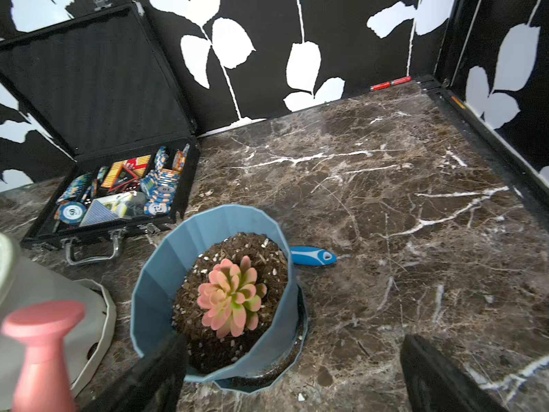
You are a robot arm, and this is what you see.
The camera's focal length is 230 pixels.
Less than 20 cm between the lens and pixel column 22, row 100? No
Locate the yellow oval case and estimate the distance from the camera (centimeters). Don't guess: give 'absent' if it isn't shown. absent
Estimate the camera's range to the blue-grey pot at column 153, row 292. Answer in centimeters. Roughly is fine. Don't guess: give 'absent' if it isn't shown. It's about 22 cm away.
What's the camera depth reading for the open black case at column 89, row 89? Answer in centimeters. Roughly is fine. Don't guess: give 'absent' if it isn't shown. Somewhere near 46 cm.
